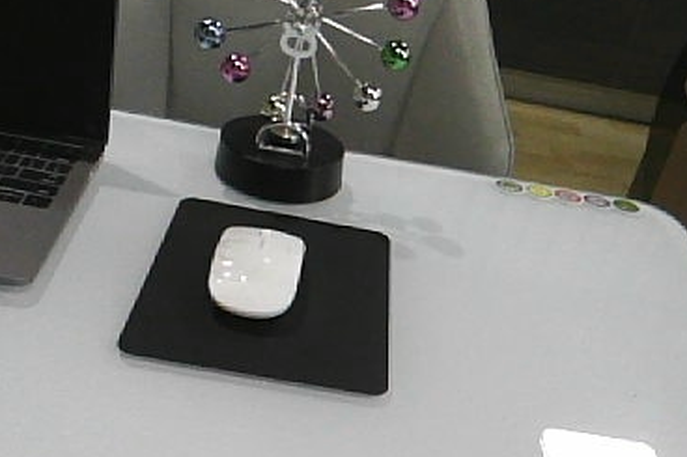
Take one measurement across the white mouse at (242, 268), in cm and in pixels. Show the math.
True size ≈ 5.7 cm
Opposite edges: (211, 262), (297, 281)
Apparent size = sqrt((297 - 211)^2 + (281 - 262)^2) = 88 px
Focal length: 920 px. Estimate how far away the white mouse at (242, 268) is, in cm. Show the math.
Distance = focal length * true size / apparent size = 920 * 5.7 / 88 = 59.6 cm
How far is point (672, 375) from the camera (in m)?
0.63
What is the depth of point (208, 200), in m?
0.71
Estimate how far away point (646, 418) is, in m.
0.59
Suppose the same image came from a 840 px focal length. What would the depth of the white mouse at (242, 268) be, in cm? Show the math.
Distance = focal length * true size / apparent size = 840 * 5.7 / 88 = 54.4 cm
